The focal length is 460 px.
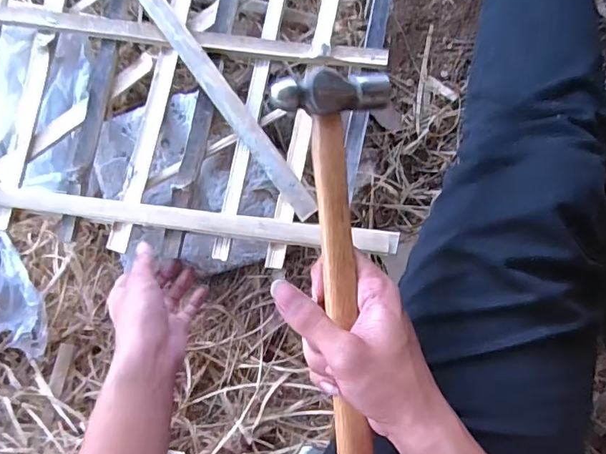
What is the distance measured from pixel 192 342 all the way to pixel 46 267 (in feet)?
0.724

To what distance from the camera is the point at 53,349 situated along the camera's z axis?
0.618 m

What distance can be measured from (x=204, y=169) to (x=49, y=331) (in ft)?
0.992

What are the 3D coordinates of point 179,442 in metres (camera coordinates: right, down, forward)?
(-0.152, 0.268, 0.579)

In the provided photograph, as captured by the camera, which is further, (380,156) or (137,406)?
(380,156)

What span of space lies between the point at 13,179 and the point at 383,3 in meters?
0.454

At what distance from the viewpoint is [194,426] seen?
0.576 metres

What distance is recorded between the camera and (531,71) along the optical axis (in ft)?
1.226

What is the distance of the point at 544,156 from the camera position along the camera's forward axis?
1.041ft

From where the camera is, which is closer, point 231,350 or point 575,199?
point 575,199

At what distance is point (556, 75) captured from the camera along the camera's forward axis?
36.3 centimetres

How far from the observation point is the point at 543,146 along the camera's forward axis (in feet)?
1.053

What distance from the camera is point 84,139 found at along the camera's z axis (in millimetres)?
537

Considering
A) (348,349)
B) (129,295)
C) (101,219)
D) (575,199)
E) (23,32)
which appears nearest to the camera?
(348,349)

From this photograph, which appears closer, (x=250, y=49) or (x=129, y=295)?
(x=129, y=295)

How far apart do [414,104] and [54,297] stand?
20.49 inches

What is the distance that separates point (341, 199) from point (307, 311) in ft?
0.254

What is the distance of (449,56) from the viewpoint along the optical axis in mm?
571

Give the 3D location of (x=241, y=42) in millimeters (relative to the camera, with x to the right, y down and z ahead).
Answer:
(-66, -203, 525)

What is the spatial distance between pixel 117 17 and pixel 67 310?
369 mm

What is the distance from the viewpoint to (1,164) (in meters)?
0.541

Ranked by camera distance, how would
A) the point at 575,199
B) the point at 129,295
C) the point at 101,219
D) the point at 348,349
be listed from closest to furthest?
1. the point at 348,349
2. the point at 575,199
3. the point at 129,295
4. the point at 101,219

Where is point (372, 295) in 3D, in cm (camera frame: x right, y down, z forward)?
(4.6, 4.5, 30.1)
